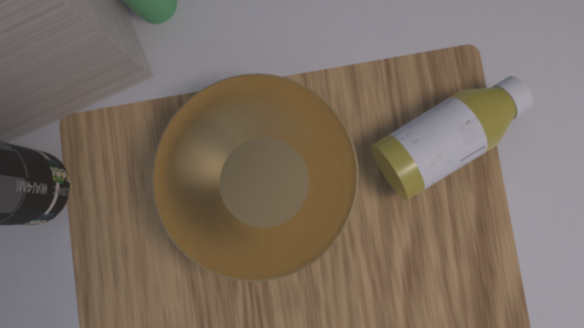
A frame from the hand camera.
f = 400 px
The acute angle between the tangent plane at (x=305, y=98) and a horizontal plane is 62 deg.
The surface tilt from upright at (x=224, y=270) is 20 deg.
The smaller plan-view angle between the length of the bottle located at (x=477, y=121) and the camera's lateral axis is 31 deg.
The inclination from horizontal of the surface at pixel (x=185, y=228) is 57 deg.
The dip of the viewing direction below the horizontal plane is 80 deg.
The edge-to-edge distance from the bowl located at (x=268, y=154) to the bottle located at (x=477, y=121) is 1.9 cm.
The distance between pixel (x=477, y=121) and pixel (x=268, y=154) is 16.4 cm.
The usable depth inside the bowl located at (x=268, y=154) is 4.8 cm.
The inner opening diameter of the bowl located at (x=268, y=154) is 15.1 cm.
